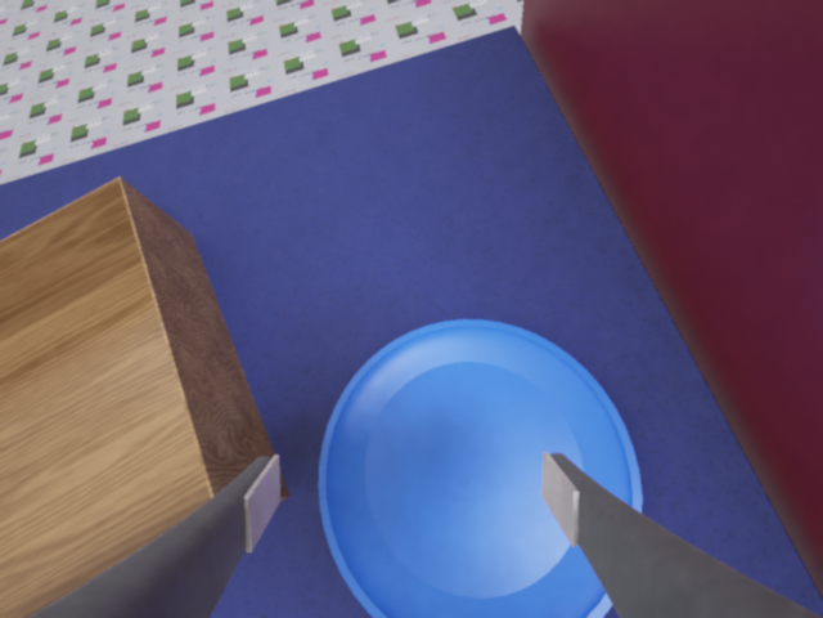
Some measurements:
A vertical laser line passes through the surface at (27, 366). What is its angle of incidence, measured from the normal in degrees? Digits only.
0
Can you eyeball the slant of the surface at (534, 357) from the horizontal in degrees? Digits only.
22
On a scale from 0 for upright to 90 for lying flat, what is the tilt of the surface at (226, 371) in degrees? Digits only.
0
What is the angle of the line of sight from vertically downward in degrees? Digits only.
24
